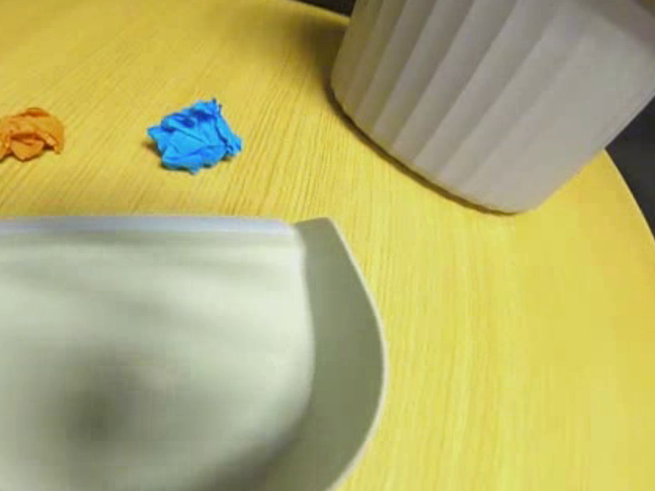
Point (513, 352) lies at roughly 23 cm from the camera.
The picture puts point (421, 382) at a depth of 20 cm.
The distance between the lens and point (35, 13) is 26 cm.
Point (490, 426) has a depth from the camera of 20 cm.
